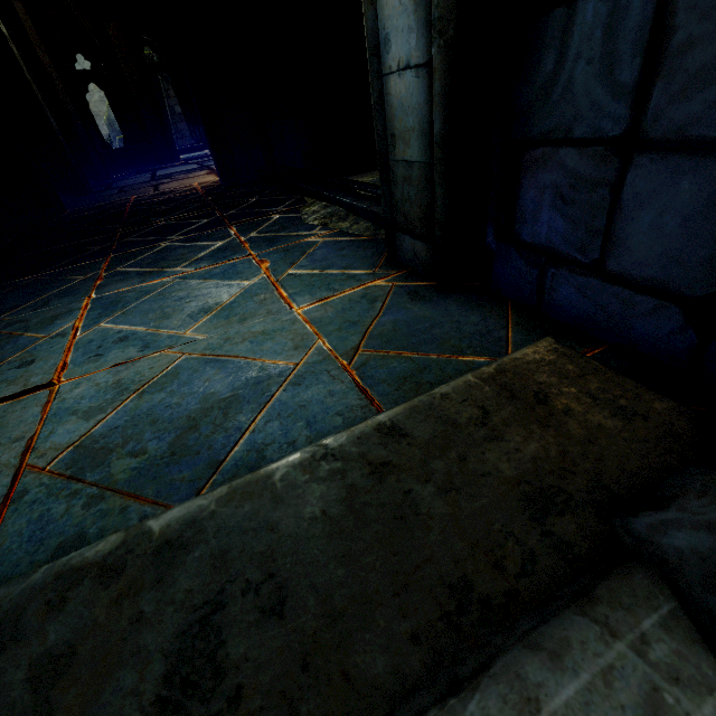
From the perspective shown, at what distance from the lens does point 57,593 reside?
636mm

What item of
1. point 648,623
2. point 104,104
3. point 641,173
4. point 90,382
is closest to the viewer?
point 648,623

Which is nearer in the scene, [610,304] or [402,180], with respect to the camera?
[610,304]

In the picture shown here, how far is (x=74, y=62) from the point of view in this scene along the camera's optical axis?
14211 mm

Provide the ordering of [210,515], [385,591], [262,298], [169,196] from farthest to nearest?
1. [169,196]
2. [262,298]
3. [210,515]
4. [385,591]

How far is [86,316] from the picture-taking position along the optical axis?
2150mm

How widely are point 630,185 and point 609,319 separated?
422mm

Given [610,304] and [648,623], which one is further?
[610,304]

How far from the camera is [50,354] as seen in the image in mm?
1765

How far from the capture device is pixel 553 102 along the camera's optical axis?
3.75ft

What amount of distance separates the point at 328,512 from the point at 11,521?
946mm

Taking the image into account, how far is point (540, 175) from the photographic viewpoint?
1268 mm

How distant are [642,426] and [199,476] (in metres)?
1.09

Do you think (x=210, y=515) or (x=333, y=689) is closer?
(x=333, y=689)

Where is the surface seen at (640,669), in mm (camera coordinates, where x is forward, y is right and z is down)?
(412, 325, 358)

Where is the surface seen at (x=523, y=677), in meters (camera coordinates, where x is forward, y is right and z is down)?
(0.42, 0.19, 0.38)

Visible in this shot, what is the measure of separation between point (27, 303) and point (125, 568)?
273cm

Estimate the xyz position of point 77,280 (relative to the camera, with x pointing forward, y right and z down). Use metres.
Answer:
(2.77, -2.17, -0.60)

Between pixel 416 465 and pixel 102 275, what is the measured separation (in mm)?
3060

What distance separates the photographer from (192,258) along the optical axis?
283cm

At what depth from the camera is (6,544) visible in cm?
92

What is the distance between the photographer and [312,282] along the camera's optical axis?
6.88 ft

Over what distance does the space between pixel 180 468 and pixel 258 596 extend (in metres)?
0.59
